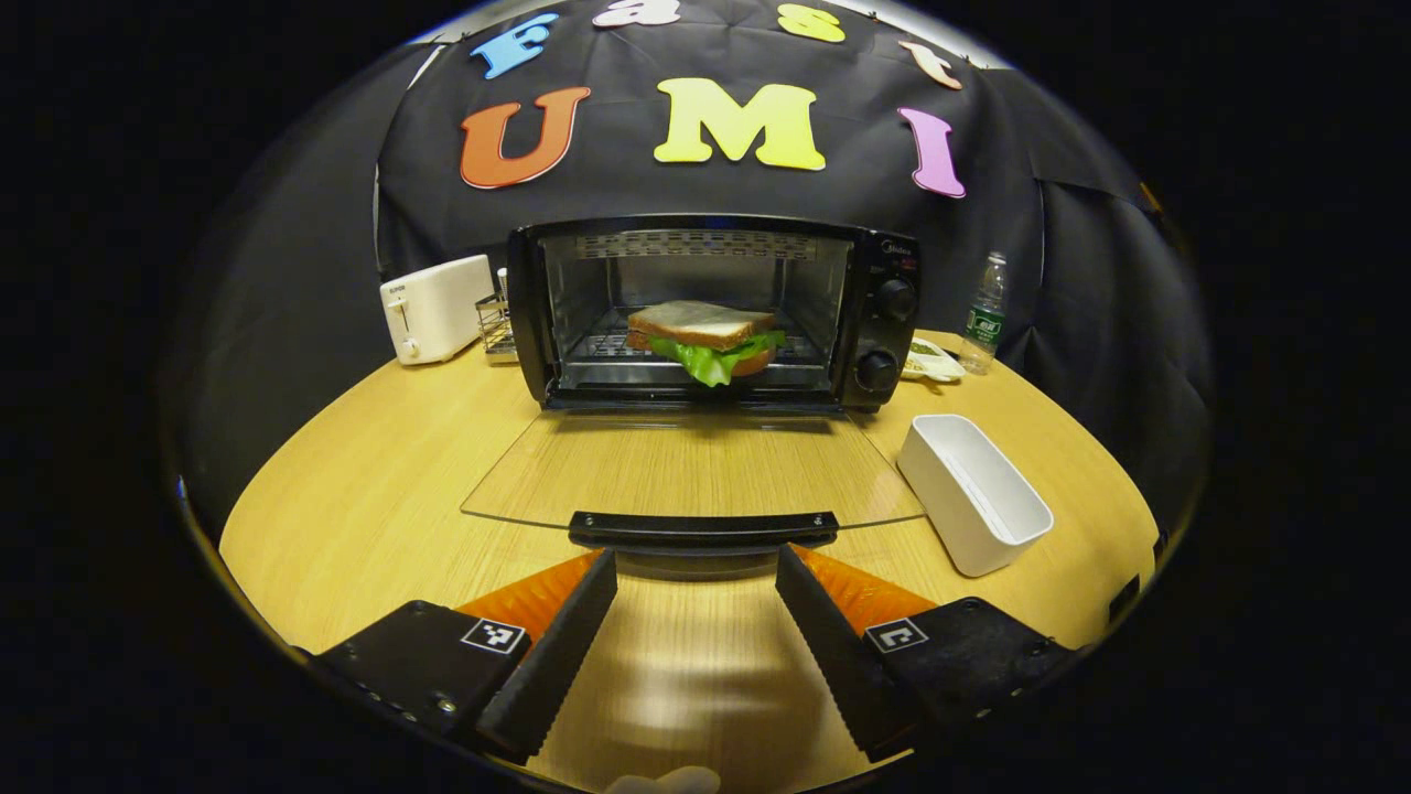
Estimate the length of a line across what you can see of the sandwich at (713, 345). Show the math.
True size ≈ 13.0 cm
Edges: (628, 331), (774, 355)
Apparent size = √((774 - 628)² + (355 - 331)²) = 148 px
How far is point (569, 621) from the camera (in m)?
0.08
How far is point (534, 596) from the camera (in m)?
0.09
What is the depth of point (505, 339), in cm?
43.1
